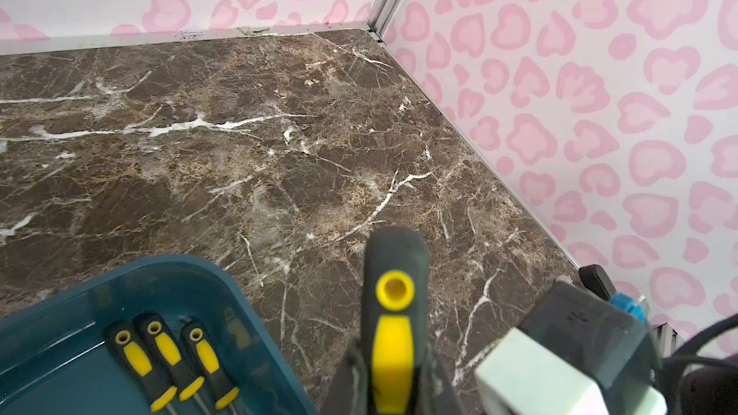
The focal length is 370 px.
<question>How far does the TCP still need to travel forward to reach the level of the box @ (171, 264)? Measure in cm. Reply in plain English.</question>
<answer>13.4 cm from the fingertips.</answer>
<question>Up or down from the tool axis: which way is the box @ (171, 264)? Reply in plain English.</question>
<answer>You'd move down.</answer>
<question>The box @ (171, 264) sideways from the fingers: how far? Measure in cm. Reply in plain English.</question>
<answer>15.0 cm to the left, roughly.</answer>
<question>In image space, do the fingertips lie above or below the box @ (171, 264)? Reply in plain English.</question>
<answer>The fingertips appear below the box @ (171, 264) in the frame.</answer>
